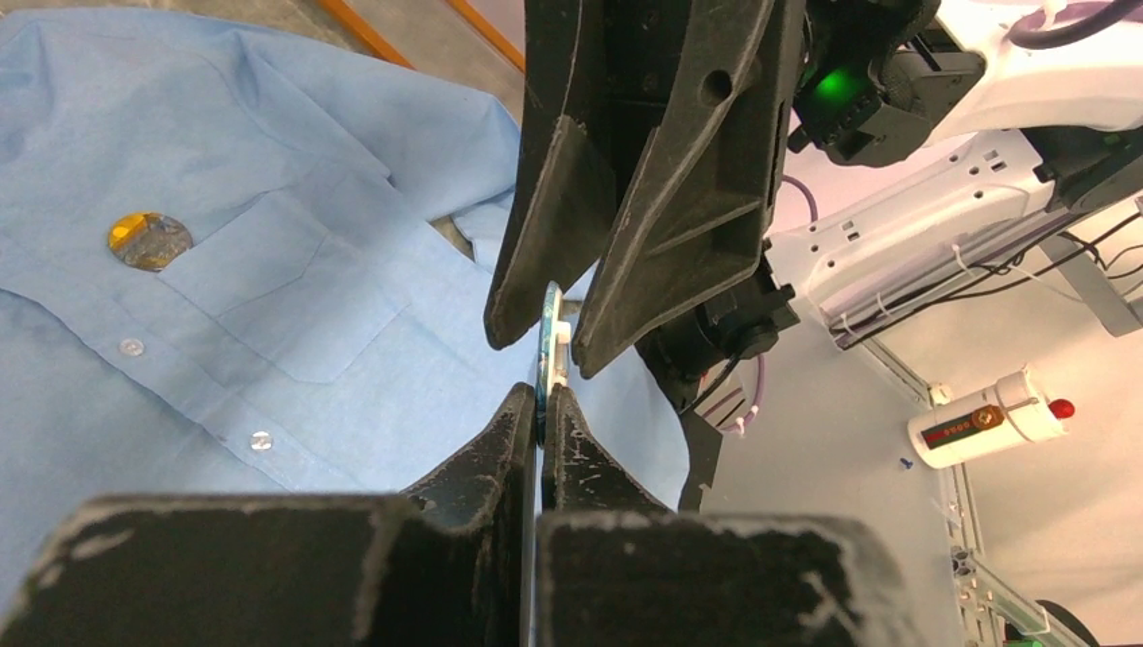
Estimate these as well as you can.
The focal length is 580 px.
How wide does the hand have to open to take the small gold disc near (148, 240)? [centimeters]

4

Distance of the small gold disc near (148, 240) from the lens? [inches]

14

